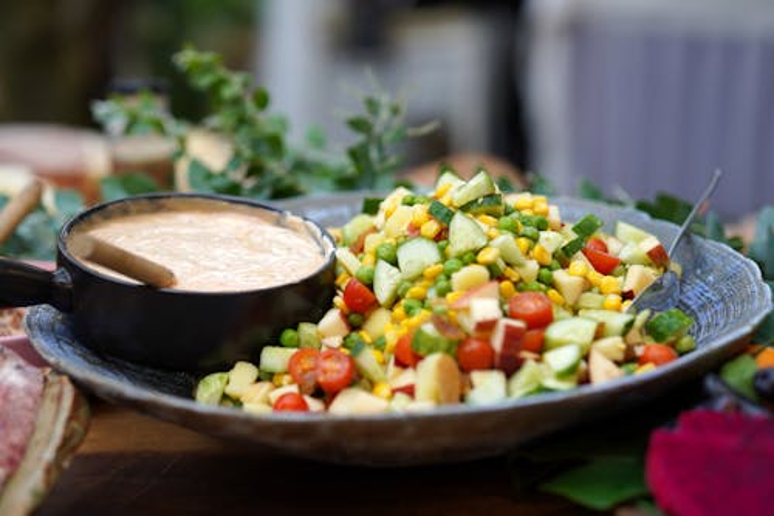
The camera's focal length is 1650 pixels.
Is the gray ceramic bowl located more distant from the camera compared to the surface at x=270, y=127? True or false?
False.
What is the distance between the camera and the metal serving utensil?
About 36.8 inches.
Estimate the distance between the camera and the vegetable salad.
About 33.5 inches.
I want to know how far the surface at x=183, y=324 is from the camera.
About 33.9 inches.
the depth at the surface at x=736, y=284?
About 36.3 inches.
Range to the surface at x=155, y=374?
About 35.0 inches.
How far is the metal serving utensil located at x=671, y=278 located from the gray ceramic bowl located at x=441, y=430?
About 8.5 inches.
